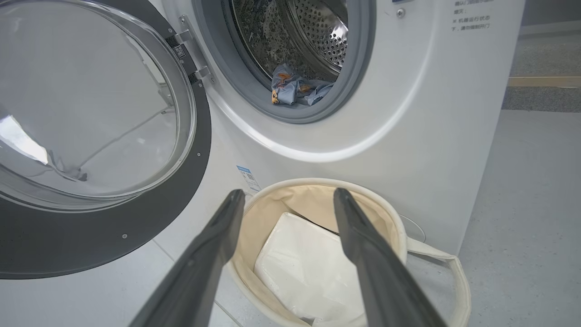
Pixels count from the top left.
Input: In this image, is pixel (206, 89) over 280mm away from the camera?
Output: Yes
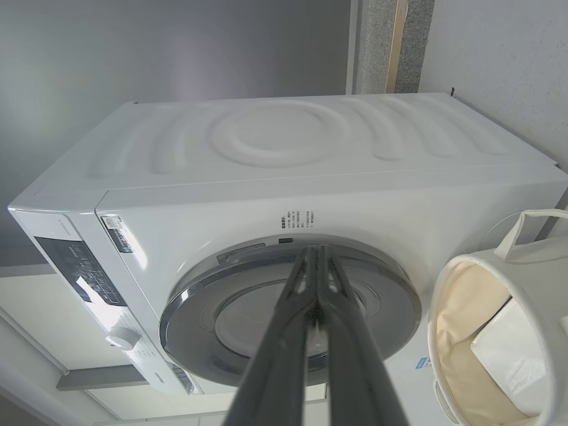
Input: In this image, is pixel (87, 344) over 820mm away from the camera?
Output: Yes
